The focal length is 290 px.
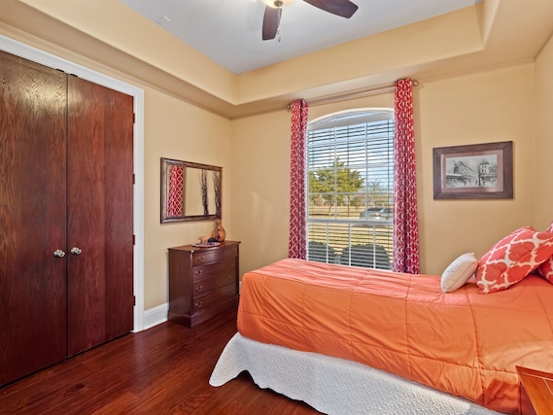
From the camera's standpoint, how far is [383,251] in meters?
3.60

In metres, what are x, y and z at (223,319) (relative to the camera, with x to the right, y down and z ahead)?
(-0.65, 1.34, 3.51)

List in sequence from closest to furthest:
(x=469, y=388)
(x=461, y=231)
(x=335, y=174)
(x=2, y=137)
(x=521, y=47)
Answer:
(x=469, y=388)
(x=2, y=137)
(x=521, y=47)
(x=461, y=231)
(x=335, y=174)

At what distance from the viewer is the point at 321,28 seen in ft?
9.95

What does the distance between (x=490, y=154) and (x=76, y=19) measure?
3917mm

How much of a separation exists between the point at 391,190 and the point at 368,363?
87.9 inches

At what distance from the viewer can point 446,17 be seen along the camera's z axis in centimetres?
283

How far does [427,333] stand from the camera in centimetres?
170

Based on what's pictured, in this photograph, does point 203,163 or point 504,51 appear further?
point 203,163

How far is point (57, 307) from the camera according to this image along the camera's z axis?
248cm

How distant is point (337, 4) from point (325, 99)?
1.69 m

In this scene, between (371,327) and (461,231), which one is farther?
(461,231)

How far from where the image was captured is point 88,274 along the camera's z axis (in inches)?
107

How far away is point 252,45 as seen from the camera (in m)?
3.31

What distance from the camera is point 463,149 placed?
3.14 metres

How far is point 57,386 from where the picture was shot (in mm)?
2182

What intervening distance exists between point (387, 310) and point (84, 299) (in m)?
2.64

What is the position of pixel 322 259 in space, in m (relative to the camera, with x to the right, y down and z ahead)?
(0.61, 0.71, 4.00)

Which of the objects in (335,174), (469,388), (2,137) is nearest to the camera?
(469,388)

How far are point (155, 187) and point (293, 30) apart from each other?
7.51 ft

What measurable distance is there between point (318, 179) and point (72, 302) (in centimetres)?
308

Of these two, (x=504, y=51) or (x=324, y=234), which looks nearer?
(x=504, y=51)

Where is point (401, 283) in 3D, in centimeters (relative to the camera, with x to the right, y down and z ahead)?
(95, 58, 227)
